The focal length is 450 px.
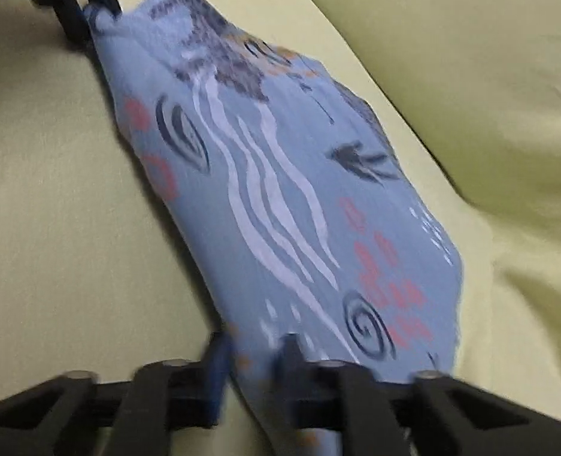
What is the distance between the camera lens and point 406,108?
511 mm

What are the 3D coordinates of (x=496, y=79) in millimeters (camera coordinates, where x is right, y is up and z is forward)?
(239, 166, 441)

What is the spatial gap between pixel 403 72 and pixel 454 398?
47.8cm

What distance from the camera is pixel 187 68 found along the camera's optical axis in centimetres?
21.1

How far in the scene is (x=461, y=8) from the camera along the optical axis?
0.438 m

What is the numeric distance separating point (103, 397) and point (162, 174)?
11.4 centimetres

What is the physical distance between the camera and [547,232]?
17.79 inches

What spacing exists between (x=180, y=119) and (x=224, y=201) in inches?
1.66

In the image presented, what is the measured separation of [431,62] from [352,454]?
19.53 inches

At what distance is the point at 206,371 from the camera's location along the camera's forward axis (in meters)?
0.098

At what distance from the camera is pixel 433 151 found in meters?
0.514

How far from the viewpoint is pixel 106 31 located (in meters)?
0.193

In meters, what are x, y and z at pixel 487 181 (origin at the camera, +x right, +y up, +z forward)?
(0.239, 0.056, 0.482)

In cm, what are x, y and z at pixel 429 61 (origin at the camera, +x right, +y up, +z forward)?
(17.2, 19.3, 47.5)

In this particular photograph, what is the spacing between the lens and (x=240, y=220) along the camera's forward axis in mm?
186

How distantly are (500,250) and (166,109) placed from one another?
0.453m

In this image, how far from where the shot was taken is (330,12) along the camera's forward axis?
519 millimetres
